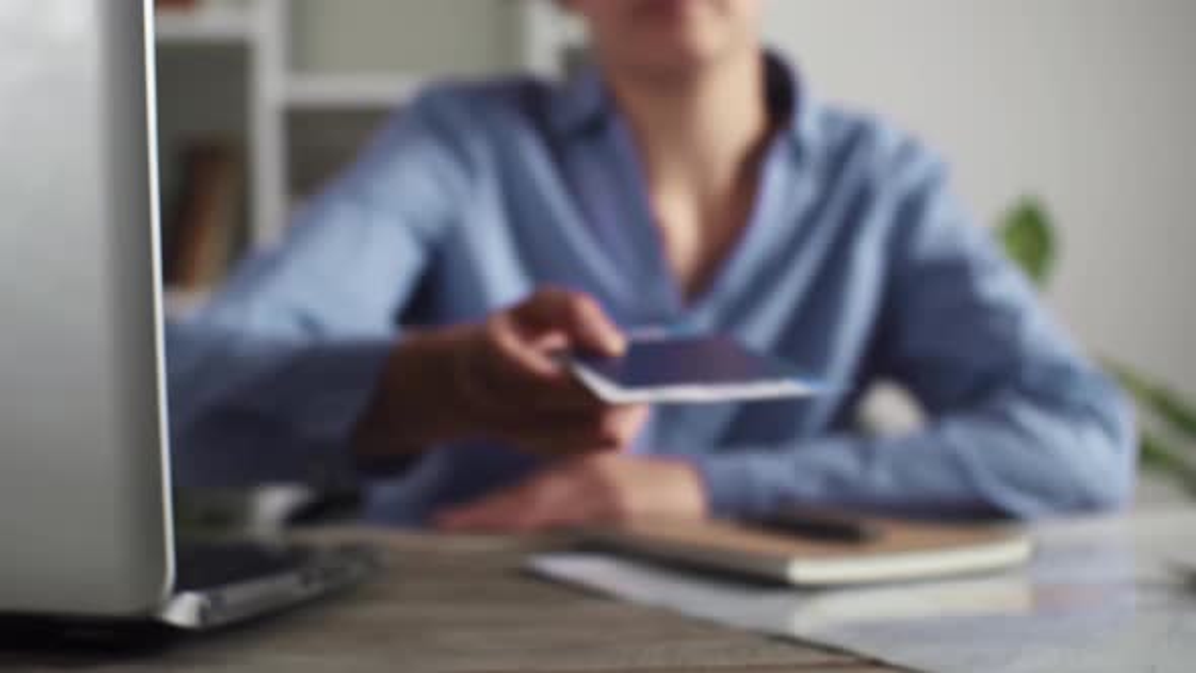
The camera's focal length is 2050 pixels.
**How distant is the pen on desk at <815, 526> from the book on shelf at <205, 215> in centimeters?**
Approximately 145.8 cm

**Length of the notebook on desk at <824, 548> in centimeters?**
Approximately 21.9 cm

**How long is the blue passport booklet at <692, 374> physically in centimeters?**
Approximately 12.5 cm

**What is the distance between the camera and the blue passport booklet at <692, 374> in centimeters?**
Approximately 97.6 cm

